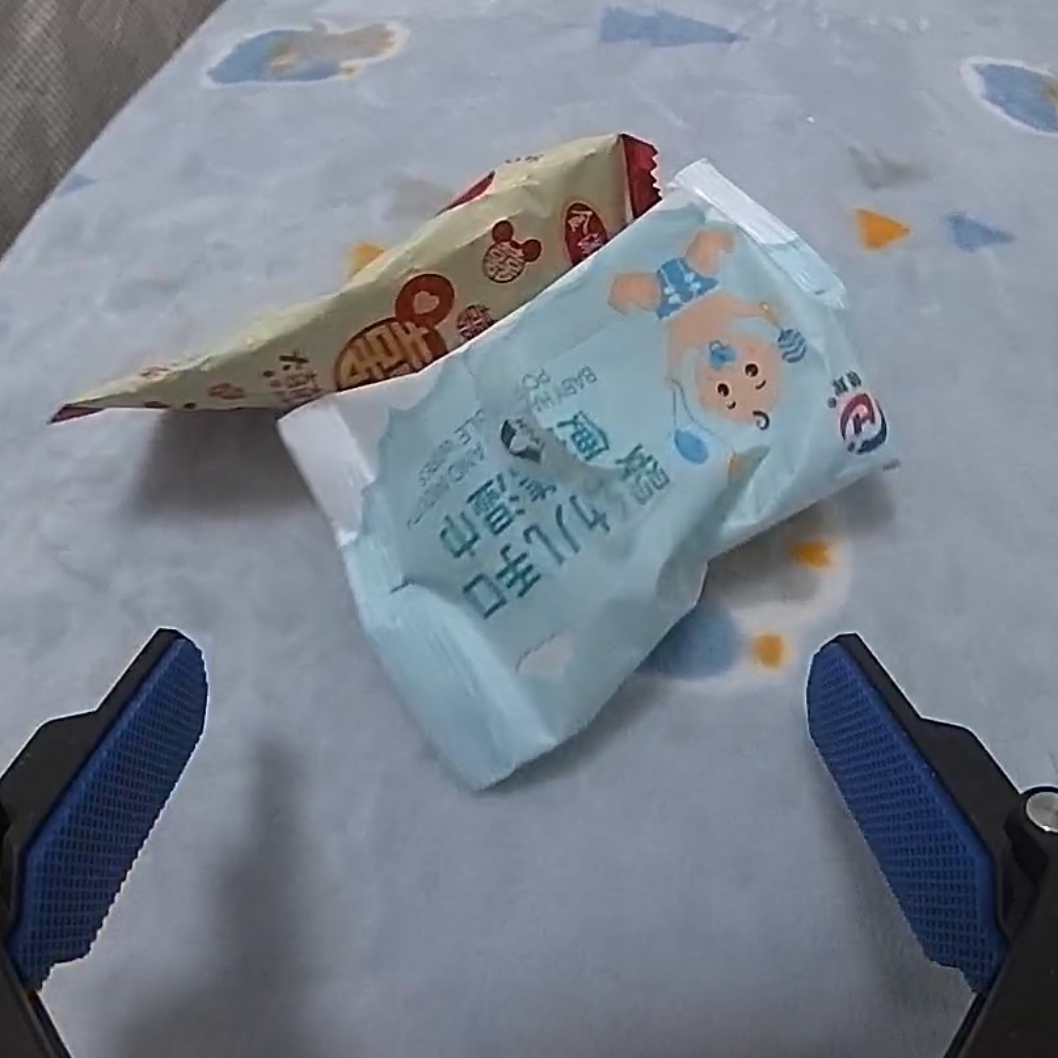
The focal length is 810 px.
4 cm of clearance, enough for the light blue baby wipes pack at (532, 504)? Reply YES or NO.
NO

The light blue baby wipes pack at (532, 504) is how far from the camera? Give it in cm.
11.8 cm

